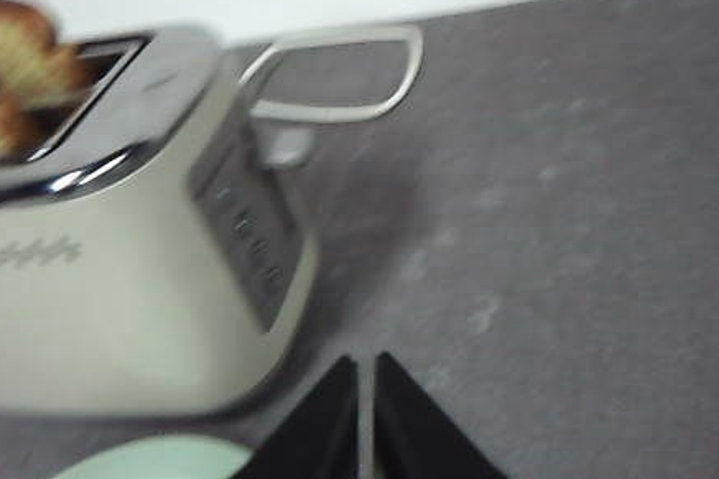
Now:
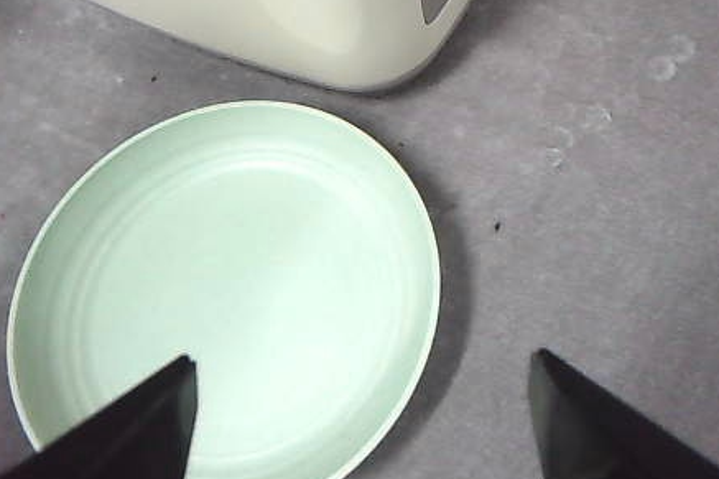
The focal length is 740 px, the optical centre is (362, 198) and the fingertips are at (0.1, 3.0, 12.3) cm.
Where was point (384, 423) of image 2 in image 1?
out of view
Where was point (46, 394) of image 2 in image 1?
out of view
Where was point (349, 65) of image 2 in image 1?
[205, 390]
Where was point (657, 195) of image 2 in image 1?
[506, 428]
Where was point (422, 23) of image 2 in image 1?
[258, 335]
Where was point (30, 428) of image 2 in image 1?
out of view
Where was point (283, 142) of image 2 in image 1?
out of view
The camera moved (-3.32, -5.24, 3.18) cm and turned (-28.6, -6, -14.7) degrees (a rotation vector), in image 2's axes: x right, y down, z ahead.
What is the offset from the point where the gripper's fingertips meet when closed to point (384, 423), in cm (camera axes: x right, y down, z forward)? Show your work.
Same point in image 1: out of view, so can't triangulate
Estimated depth ≈ 29.4 cm
Right of the camera = (x - centre x) × depth / focal length = (384 - 362) × 29.4 / 740 = 0.9 cm
Down from the camera = (y - centre y) × depth / focal length = (423 - 198) × 29.4 / 740 = 8.9 cm
Offset = (right, down, depth) - fingertips = (0.9, 8.9, 29.4) - (0.1, 3.0, 12.3) = (0.8, 5.9, 17.1) cm
Between the fingers? no
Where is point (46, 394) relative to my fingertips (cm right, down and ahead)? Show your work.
Same point in image 1: out of view, so can't triangulate
Estimated depth ≈ 33.4 cm
Right of the camera ≈ -14.1 cm
Down from the camera ≈ 8.8 cm
Offset = (right, down, depth) - fingertips = (-14.1, 8.8, 33.4) - (0.1, 3.0, 12.3) = (-14.2, 5.8, 21.1) cm
Between the fingers? no
